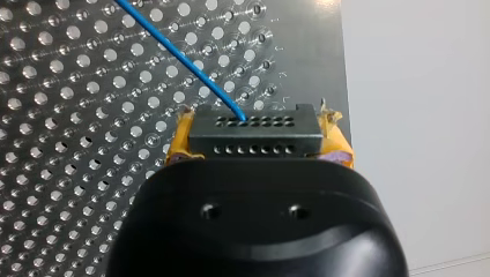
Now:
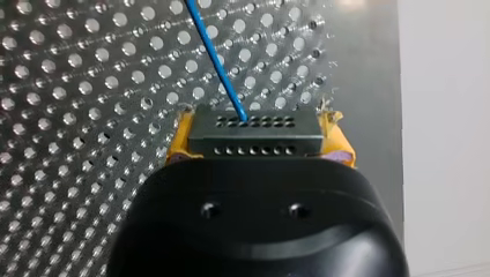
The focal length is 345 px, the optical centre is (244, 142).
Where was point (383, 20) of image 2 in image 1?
[327, 31]
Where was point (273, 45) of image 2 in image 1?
[225, 57]
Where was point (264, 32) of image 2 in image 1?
[215, 43]
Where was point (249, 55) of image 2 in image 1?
[202, 66]
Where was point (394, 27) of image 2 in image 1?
[339, 38]
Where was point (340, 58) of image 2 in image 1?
[289, 67]
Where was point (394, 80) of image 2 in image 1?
[341, 87]
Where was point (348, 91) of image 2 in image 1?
[298, 99]
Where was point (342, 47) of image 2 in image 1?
[291, 57]
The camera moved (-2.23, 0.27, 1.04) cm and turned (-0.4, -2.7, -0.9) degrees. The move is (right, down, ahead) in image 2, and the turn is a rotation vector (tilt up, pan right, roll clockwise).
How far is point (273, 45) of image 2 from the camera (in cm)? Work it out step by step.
In image 1: (225, 57)
Lens distortion: small
Corrected for the turn = (225, 57) rotated by (0.4, 2.7, 0.9) degrees = (243, 54)
Disparity in x = 243 − 273 = -30 px
Pixels from centre = 243 − 244 = -1 px
Depth = (focal length × move right − pixels from centre × move ahead) ÷ disparity = (345 × (-2.23) − (-1) × 1.04) ÷ (-30) = (-769.35 − (-1.04)) ÷ (-30) = -768.31 ÷ (-30) = 25.6 cm
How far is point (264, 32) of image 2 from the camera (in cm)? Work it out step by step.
In image 1: (215, 43)
Lens distortion: small
Corrected for the turn = (215, 43) rotated by (0.4, 2.7, 0.9) degrees = (233, 40)
Disparity in x = 233 − 264 = -31 px
Pixels from centre = 233 − 244 = -11 px
Depth = (focal length × move right − pixels from centre × move ahead) ÷ disparity = (345 × (-2.23) − (-11) × 1.04) ÷ (-31) = (-769.35 − (-11.44)) ÷ (-31) = -757.91 ÷ (-31) = 24.4 cm
